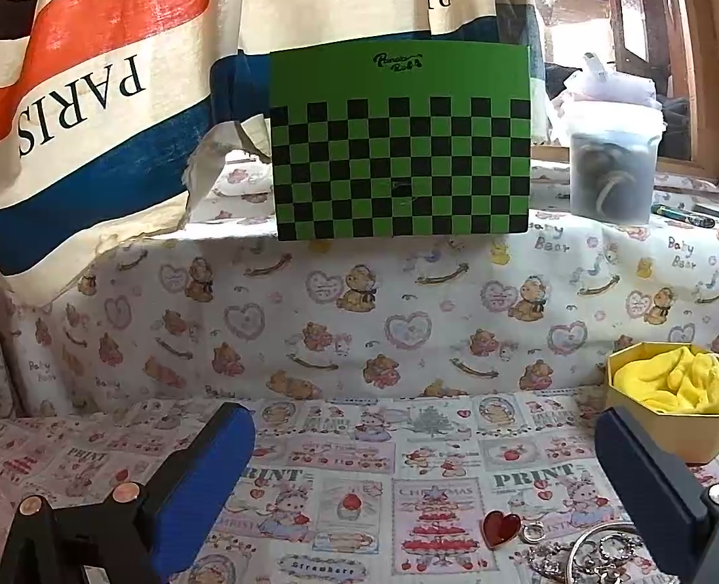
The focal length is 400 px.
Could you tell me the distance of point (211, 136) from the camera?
24.9cm

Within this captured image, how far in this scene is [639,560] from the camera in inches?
5.26

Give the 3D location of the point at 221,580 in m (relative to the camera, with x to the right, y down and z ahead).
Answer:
(-0.077, 0.145, 0.159)

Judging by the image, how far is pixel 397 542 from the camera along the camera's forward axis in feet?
0.606

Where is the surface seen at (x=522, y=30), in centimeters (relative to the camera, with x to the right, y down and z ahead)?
(12.2, -21.0, 25.2)

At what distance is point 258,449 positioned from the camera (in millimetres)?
268

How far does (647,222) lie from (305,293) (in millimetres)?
299

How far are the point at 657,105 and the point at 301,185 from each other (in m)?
0.489

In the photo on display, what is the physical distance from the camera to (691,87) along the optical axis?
354 millimetres

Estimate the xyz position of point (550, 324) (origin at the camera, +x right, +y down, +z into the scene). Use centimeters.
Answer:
(15.1, 2.7, 29.4)

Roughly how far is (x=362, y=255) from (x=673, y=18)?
0.967 meters

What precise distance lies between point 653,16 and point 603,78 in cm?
61.8

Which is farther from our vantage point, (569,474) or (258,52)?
(258,52)

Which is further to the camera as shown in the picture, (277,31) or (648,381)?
(277,31)

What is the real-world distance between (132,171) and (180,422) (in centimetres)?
20.6

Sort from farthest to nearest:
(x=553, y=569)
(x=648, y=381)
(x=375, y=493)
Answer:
(x=648, y=381), (x=375, y=493), (x=553, y=569)

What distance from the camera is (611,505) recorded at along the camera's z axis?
17.7 centimetres

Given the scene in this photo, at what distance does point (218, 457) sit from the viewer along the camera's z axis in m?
0.088

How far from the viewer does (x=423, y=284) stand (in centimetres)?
29.7

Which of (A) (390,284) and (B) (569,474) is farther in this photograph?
(A) (390,284)

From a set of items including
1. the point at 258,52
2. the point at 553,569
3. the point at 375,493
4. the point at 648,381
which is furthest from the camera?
the point at 258,52

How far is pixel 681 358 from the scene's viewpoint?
0.256 m

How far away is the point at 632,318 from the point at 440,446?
200 mm
